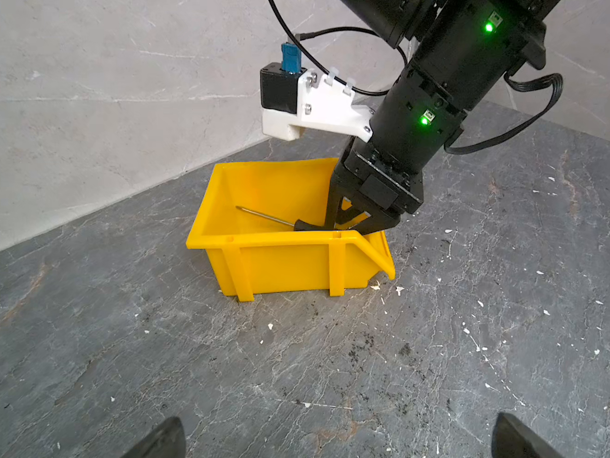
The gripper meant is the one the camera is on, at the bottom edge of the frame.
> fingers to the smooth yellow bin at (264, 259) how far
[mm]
about 202 mm
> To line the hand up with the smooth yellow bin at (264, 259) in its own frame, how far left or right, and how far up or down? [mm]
63 mm left; 32 mm down
